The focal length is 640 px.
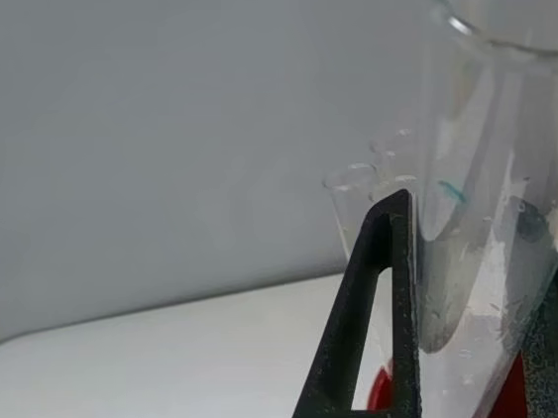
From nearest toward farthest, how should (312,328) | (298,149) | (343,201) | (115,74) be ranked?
(115,74), (298,149), (343,201), (312,328)

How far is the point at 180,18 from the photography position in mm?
271

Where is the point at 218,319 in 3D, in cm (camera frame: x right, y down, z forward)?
(-3.5, 6.8, 40.2)

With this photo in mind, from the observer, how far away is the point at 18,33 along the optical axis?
280mm

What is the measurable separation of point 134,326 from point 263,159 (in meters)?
0.157

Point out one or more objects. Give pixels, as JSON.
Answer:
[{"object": "emptied clear glass tube", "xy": [516, 178]}]

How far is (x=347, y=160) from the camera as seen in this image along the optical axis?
1.077ft

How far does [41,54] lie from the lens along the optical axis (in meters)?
0.287

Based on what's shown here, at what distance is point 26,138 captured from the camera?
321 millimetres

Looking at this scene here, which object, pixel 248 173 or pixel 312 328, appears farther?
pixel 312 328

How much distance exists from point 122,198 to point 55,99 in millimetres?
66

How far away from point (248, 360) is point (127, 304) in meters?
0.094

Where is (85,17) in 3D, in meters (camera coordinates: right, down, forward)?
(-0.073, -0.075, 0.273)

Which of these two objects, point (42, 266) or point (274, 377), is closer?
point (274, 377)

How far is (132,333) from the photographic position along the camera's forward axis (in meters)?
0.418

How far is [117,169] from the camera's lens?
336 millimetres

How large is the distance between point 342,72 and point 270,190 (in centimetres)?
8.3

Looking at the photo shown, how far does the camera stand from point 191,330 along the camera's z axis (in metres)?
0.403
